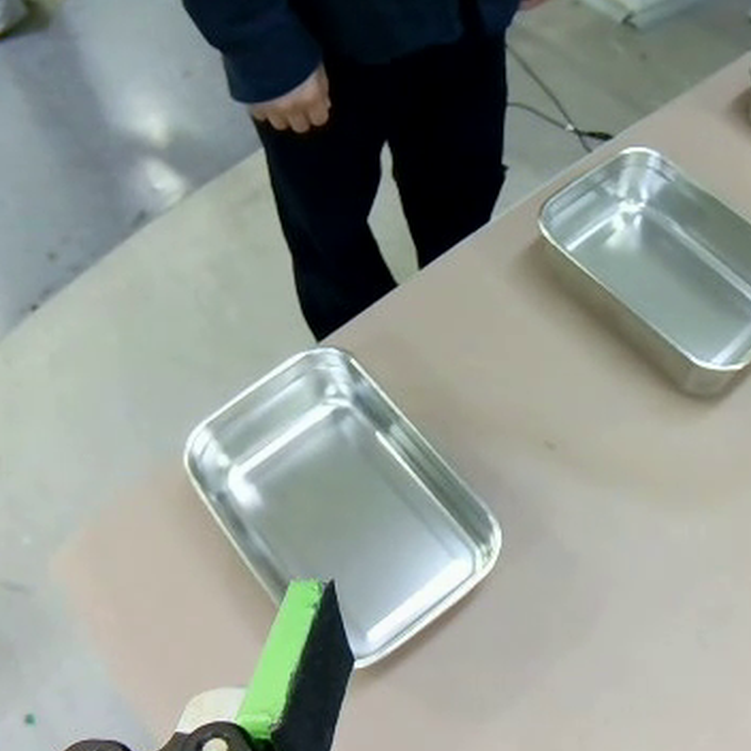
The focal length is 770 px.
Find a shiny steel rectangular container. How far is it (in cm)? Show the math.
Pixel: (325, 487)
Edge pixels: (257, 576), (416, 434)
Apparent span = sqrt((416 - 257)^2 + (576 - 434)^2) = 213 px
Actual span ≈ 13.0 cm
Distance from the camera = focal length * actual span / apparent span = 770 * 13.0 / 213 = 47.0 cm
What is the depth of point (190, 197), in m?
1.812
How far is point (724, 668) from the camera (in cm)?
44.6
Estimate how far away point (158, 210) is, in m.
1.793
